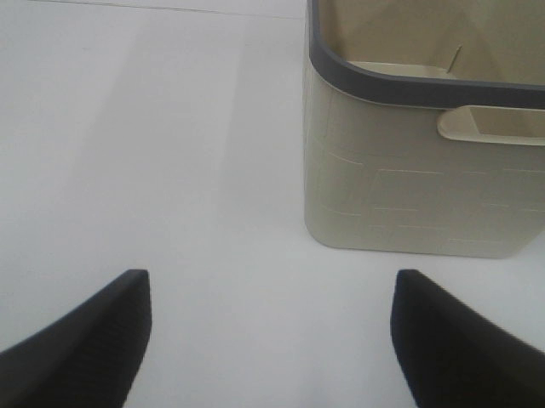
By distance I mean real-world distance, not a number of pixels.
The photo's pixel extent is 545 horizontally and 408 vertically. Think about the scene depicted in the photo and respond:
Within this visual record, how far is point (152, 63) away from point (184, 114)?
11.3 centimetres

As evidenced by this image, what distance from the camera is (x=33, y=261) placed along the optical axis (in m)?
0.388

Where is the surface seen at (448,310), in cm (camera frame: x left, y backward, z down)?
(-3.8, -9.3, 2.6)

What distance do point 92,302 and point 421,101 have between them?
0.702 feet

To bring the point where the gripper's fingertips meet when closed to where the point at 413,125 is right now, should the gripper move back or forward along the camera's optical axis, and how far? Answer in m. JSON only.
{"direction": "forward", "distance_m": 0.147}

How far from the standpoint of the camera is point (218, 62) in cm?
59.4

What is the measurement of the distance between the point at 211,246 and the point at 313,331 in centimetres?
12.3

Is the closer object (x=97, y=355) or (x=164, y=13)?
(x=97, y=355)

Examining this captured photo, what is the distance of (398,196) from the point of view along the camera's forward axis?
331 mm

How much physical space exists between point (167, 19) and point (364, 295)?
1.661 feet

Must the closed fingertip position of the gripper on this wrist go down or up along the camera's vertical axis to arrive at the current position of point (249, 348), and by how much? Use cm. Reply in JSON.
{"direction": "down", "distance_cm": 9.9}

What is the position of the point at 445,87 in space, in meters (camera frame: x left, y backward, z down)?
(-0.097, -0.242, -0.058)

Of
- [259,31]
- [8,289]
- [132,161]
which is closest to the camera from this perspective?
[8,289]

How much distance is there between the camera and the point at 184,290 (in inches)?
14.92

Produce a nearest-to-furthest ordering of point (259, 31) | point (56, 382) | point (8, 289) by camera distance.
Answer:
point (56, 382), point (8, 289), point (259, 31)

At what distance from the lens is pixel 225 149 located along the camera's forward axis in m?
0.490

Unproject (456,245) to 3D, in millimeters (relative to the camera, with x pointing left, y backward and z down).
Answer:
(-167, -389, 51)

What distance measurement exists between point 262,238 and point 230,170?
0.311 feet

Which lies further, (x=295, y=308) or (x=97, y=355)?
(x=295, y=308)

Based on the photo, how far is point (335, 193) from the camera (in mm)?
337

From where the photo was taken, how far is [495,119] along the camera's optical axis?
0.284 meters

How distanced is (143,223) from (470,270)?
318 mm

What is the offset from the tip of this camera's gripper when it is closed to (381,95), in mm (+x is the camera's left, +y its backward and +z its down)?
(-64, -129, -86)

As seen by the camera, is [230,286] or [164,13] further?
[164,13]

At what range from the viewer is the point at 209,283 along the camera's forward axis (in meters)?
0.385

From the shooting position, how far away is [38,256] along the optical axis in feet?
1.286

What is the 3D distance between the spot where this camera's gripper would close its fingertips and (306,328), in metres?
0.259
